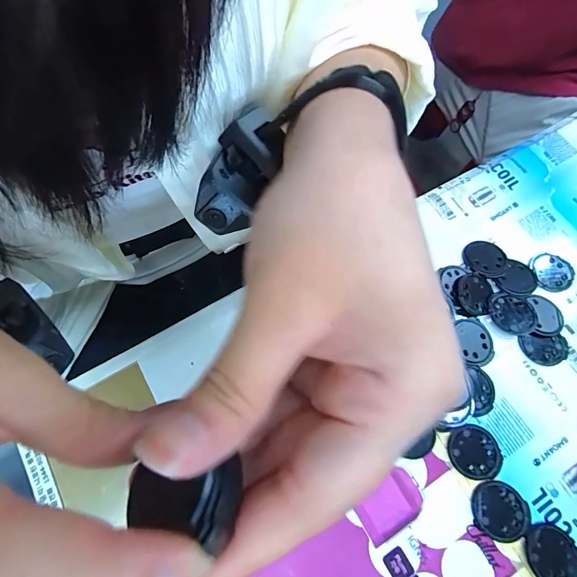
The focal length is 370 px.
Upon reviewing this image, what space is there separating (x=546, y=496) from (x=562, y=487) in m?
0.012

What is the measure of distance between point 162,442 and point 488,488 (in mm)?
224

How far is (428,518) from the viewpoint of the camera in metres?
0.218

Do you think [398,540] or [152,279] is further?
[152,279]

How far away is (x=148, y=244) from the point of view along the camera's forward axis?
0.885ft

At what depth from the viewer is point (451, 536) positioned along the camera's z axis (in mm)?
218

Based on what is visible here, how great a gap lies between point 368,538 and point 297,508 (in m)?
0.167

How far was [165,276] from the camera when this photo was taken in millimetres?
293

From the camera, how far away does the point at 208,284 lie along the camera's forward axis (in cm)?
30.3

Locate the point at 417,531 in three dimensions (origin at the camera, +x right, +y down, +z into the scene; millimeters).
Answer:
(70, 134, 216)

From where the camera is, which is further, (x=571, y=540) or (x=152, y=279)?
(x=152, y=279)

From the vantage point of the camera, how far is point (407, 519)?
21.8 cm

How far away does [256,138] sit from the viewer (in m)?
0.162

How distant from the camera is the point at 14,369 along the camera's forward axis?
0.091m

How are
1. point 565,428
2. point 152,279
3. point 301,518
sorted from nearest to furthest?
point 301,518 < point 565,428 < point 152,279

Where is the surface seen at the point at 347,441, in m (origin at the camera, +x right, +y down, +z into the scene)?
(0.012, 0.033, 0.082)

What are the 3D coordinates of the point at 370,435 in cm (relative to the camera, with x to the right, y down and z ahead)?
(1.7, 3.1, 8.1)

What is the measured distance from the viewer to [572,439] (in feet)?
0.790

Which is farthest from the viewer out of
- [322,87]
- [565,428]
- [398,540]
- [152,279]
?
[152,279]

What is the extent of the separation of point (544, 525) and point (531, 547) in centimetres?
1.4

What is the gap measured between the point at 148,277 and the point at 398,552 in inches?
9.56

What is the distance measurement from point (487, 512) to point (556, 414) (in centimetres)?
7.6

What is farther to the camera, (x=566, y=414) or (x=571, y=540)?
(x=566, y=414)
